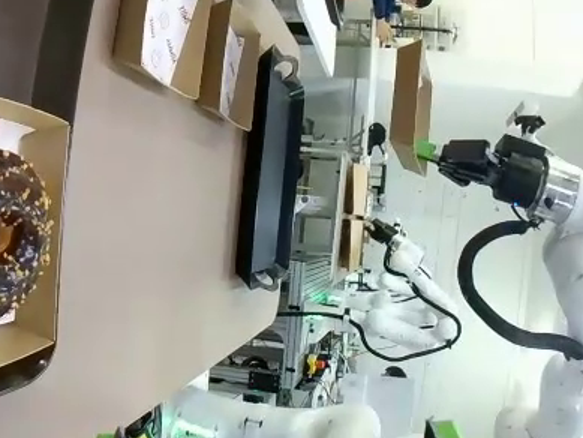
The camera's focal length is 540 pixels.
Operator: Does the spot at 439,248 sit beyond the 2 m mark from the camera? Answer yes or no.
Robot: Yes
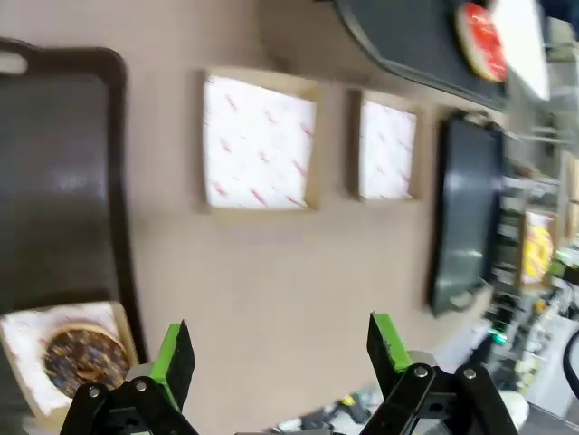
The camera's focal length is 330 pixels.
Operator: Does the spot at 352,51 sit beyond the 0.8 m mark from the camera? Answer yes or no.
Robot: No
